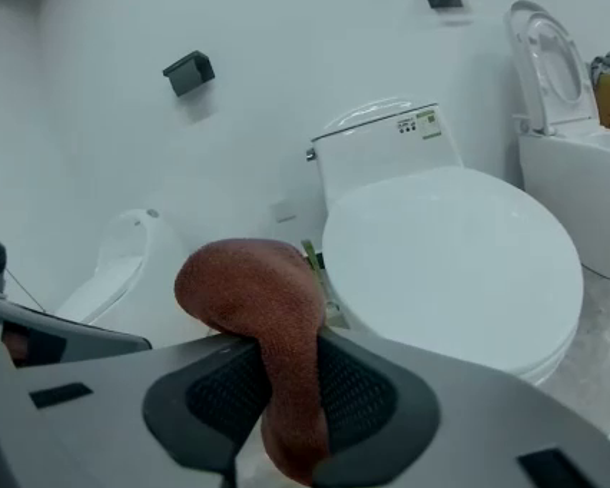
The point at x=255, y=417 — depth? -> About 88 mm
Which is the closer of the two, the toilet at x=451, y=266 or the point at x=249, y=23? -> The toilet at x=451, y=266
What's the depth of the point at x=222, y=415 in this frame? -> About 67 mm
